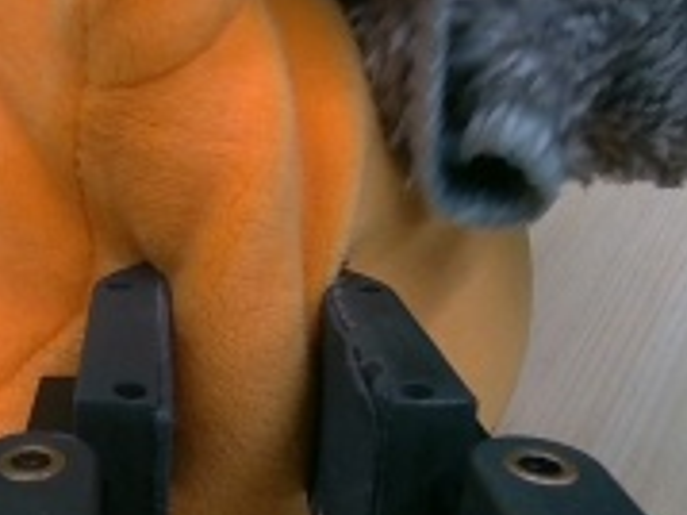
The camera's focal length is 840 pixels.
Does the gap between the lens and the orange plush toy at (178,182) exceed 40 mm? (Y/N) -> Y
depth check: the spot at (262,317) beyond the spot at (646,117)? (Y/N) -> N
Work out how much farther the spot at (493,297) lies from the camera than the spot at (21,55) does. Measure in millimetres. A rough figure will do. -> The gap is 44 mm.
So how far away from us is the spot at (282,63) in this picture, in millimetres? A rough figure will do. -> It's about 92 mm away.
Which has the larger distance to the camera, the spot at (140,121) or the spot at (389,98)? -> The spot at (389,98).
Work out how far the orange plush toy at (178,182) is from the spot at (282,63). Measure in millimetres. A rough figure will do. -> roughly 17 mm
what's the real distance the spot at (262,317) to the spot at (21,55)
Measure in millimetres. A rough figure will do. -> 41 mm
